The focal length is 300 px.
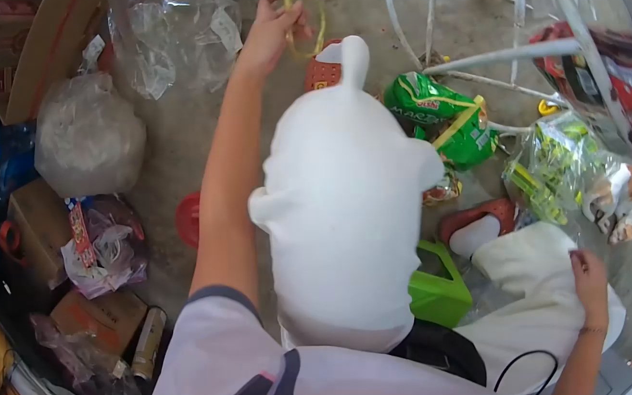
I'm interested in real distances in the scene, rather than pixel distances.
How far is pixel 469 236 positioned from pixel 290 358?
0.649 metres

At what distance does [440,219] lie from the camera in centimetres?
72.0

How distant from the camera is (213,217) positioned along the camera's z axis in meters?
0.320

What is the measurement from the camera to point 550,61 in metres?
0.237

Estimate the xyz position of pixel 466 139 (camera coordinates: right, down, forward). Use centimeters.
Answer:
(28.6, -11.3, 51.1)

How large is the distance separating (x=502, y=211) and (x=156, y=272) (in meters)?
1.001

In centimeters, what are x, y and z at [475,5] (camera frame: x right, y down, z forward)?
(35.6, -47.3, 52.6)

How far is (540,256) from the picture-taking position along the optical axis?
0.532 meters

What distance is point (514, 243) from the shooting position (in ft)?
1.934

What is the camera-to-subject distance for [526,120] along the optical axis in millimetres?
618

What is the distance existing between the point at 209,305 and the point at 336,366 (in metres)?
0.106

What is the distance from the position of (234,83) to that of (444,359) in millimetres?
434

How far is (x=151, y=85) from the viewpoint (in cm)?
44.1

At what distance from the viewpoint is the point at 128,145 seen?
0.533m

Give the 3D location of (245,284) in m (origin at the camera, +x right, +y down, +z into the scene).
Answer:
(-0.080, 0.092, 0.308)

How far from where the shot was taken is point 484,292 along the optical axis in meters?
0.711
